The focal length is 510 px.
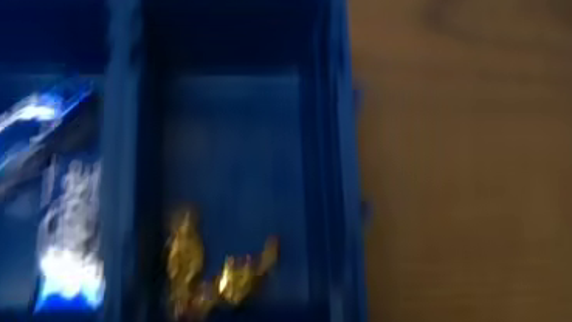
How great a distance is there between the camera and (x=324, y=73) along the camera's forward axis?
0.237 m

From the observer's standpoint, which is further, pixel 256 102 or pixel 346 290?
pixel 256 102

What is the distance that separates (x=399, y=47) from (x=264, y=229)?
0.143m

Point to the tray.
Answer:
[245,137]

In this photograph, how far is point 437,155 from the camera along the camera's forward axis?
0.999ft

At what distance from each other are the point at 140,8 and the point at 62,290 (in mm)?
133

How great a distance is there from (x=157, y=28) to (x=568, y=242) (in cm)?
25.6

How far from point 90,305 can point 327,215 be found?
0.117 meters

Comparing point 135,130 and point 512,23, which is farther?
point 512,23

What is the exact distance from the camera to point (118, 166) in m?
0.193

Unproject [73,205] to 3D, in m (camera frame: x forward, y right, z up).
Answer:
(0.238, -0.103, -0.021)

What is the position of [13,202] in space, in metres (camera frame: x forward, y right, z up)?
(0.256, -0.144, -0.022)

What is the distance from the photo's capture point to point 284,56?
28.3 cm

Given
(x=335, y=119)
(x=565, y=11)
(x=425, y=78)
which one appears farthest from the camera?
(x=565, y=11)

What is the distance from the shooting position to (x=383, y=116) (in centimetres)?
30.7

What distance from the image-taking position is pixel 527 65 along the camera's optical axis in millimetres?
331

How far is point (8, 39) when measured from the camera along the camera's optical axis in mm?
243

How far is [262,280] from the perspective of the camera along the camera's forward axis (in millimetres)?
265
